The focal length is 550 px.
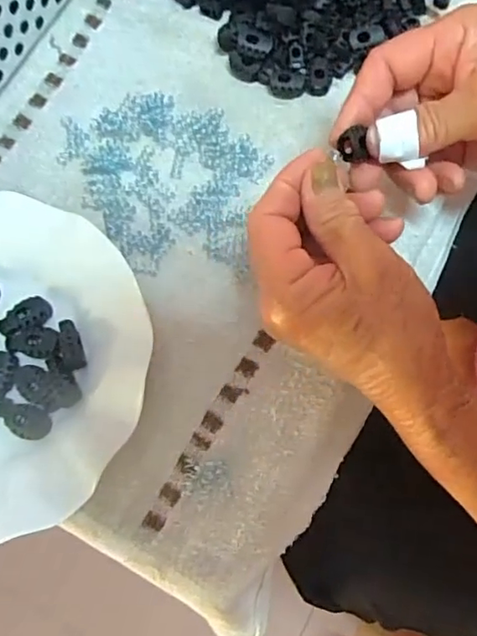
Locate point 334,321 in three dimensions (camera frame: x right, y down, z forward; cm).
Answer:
(4.2, 0.2, 23.2)

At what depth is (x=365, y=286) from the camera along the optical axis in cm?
23.2

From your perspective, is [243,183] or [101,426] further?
[243,183]

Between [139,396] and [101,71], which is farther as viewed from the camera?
[101,71]

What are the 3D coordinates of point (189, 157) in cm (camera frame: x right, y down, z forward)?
(-2.8, -9.9, 34.9)

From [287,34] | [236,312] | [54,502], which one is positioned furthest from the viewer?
[287,34]

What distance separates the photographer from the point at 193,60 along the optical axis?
0.372 m

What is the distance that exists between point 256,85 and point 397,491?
28.0cm

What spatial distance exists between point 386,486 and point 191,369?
15.4 cm

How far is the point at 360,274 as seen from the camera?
0.235 m

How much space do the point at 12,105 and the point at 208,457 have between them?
0.841ft

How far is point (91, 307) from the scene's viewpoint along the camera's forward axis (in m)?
0.319

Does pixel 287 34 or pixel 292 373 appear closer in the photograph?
pixel 292 373

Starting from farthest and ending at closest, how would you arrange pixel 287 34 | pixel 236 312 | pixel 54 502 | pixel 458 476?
pixel 287 34 > pixel 236 312 > pixel 54 502 > pixel 458 476

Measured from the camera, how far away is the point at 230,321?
314mm

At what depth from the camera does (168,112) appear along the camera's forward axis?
356mm

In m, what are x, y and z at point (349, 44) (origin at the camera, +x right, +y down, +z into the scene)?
(0.071, -0.172, 0.347)

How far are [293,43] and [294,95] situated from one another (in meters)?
0.031

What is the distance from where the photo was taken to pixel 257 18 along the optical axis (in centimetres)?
36.1

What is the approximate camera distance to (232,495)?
0.284 metres

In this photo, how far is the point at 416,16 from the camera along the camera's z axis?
35.8 centimetres

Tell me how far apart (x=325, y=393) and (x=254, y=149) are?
6.20 inches

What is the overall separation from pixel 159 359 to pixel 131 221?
87 mm
